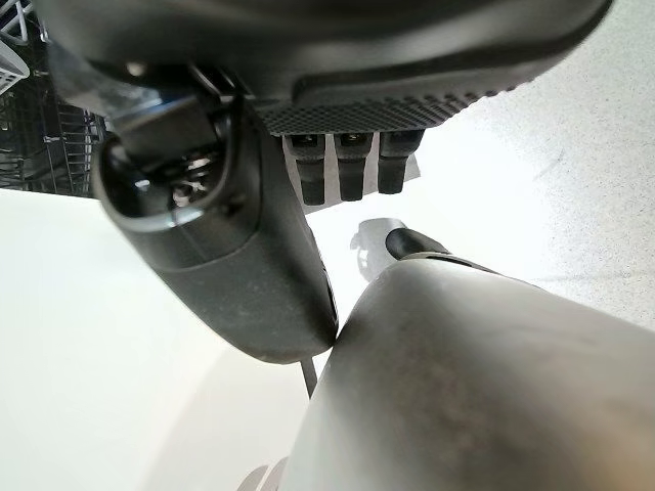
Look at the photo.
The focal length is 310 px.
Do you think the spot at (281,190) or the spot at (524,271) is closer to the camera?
the spot at (281,190)
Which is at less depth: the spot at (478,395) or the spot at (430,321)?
the spot at (478,395)
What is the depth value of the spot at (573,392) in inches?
roughly 2.6 inches
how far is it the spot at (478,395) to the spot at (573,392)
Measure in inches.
roughly 0.8 inches
